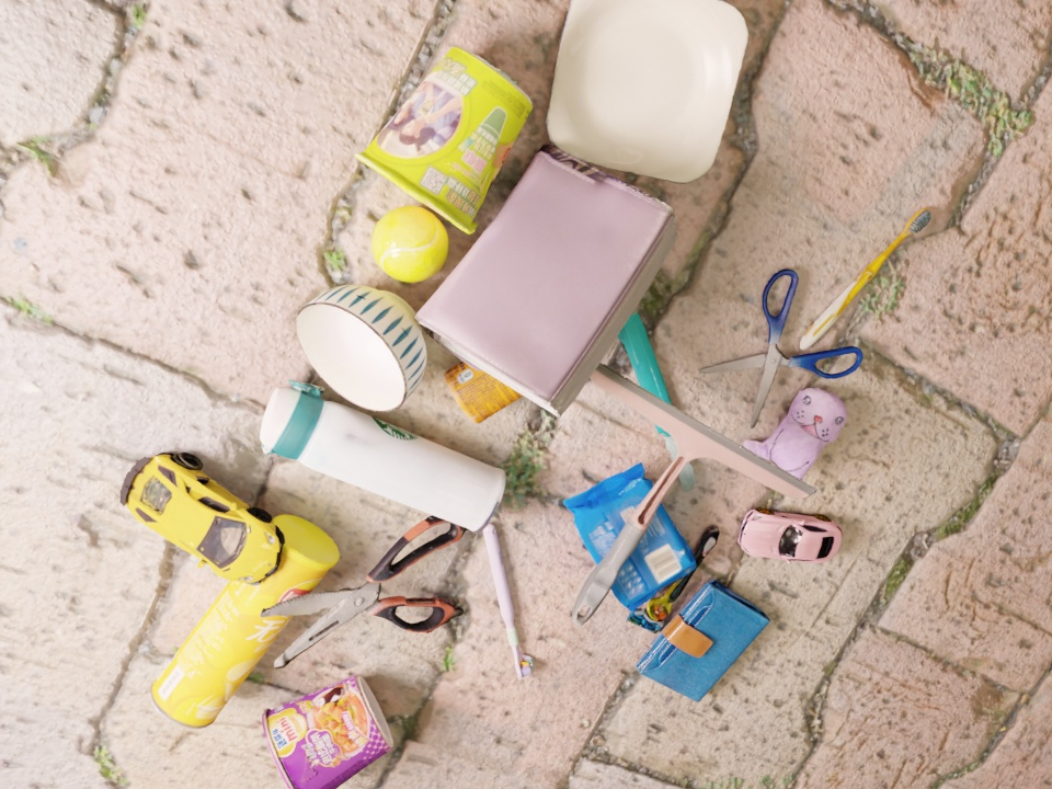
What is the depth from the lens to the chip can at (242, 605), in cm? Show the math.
Edges: (316, 525), (171, 720)
Real size across the view: about 23.0 cm
Size in the image = sqrt((316 - 171)^2 + (720 - 525)^2) = 243 px
Focal length: about 1010 px
Distance = focal length * real size / size in the image = 1010 * 23.0 / 243 = 95.6 cm
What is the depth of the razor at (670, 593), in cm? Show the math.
Edges: (719, 531), (635, 624)
Real size across the view: about 13.8 cm
Size in the image = sqrt((719 - 635)^2 + (624 - 531)^2) = 125 px
Distance = focal length * real size / size in the image = 1010 * 13.8 / 125 = 111.5 cm
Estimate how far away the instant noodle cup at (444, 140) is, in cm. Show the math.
Edges: (499, 70), (412, 197)
Real size across the view: about 12.8 cm
Size in the image = sqrt((499 - 412)^2 + (197 - 70)^2) = 154 px
Distance = focal length * real size / size in the image = 1010 * 12.8 / 154 = 83.9 cm
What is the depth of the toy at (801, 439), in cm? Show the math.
Edges: (829, 392), (771, 462)
Real size across the view: about 9.6 cm
Size in the image = sqrt((829 - 771)^2 + (462 - 392)^2) = 91 px
Distance = focal length * real size / size in the image = 1010 * 9.6 / 91 = 106.5 cm
